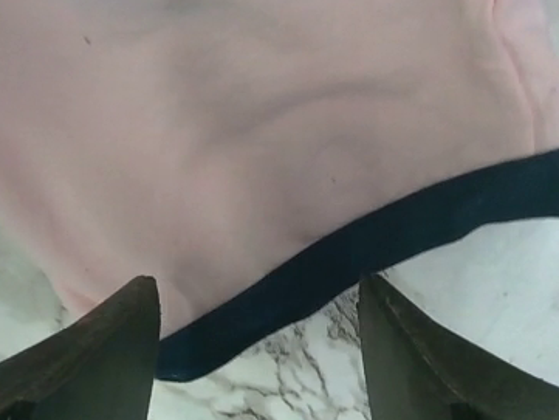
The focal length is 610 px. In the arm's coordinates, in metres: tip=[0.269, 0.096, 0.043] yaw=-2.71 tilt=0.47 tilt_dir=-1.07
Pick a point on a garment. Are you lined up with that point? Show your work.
Garment: pixel (243, 68)
Where the gripper would land: (263, 238)
Gap right in the image: about -0.004 m
Gap up in the image: about 0.048 m
Image right, in the arm's axes = (cos(yaw), sin(yaw)) = (cos(-2.71), sin(-2.71)) = (-0.908, -0.418)
Image up, in the arm's axes = (-sin(yaw), cos(yaw)) = (0.418, -0.908)
Move = gap right * image right + gap up * image up = -0.004 * (-0.908, -0.418) + 0.048 * (0.418, -0.908) = (0.024, -0.042) m
New position = tip + move = (0.269, 0.096) + (0.024, -0.042) = (0.293, 0.054) m
Distance to move = sqrt(0.024^2 + (-0.042)^2) = 0.048 m
Lined up (within 0.02 m)? 0.048 >= 0.02, so no
